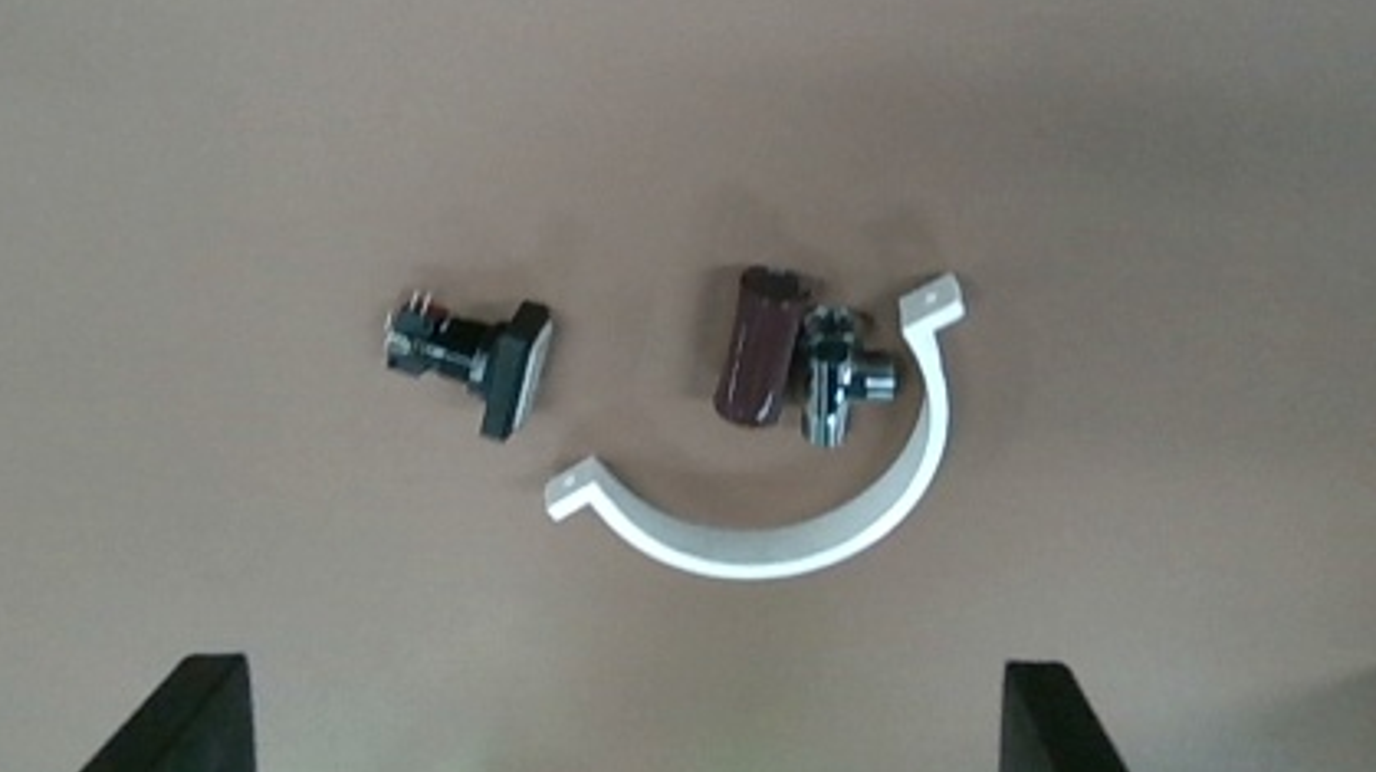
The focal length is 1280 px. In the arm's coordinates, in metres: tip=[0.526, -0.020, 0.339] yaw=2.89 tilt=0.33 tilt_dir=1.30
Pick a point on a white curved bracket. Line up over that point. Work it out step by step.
White curved bracket: pixel (809, 546)
Spot straight below the gripper: (678, 44)
Error right in the image ~ 0.051 m
Error up in the image ~ -0.225 m
Image right, in the arm's axes = (cos(yaw), sin(yaw)) = (cos(2.89), sin(2.89)) = (-0.969, 0.249)
Image up, in the arm's axes = (-sin(yaw), cos(yaw)) = (-0.249, -0.969)
Move = error right * image right + error up * image up = 0.051 * (-0.969, 0.249) + (-0.225) * (-0.249, -0.969) = (0.007, 0.231) m
Target = tip + move = (0.526, -0.020) + (0.007, 0.231) = (0.533, 0.211) m
Distance to move = sqrt(0.007**2 + 0.231**2) = 0.231 m
Lined up to begin with (within 0.02 m)? 0.231 >= 0.02, so no
